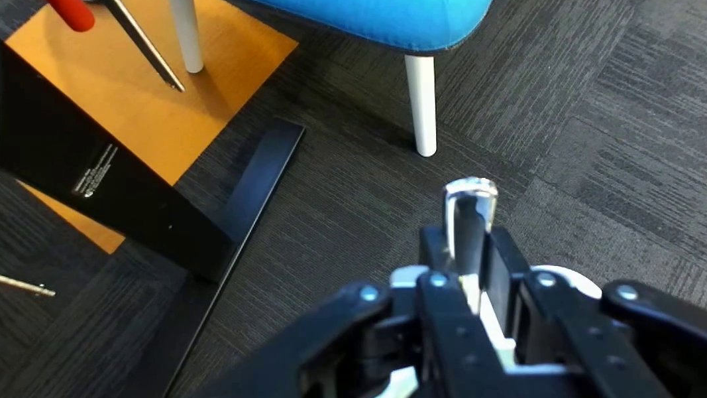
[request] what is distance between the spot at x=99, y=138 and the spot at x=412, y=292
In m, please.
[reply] Around 0.465 m.
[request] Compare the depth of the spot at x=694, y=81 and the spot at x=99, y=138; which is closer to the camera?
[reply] the spot at x=99, y=138
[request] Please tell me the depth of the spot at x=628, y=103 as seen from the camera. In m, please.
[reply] Roughly 1.064 m.
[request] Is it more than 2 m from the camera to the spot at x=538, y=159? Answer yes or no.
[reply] No
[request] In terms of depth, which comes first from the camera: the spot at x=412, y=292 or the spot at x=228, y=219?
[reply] The spot at x=412, y=292, it seems.
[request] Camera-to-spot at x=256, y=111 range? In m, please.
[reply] Estimated at 1.108 m.
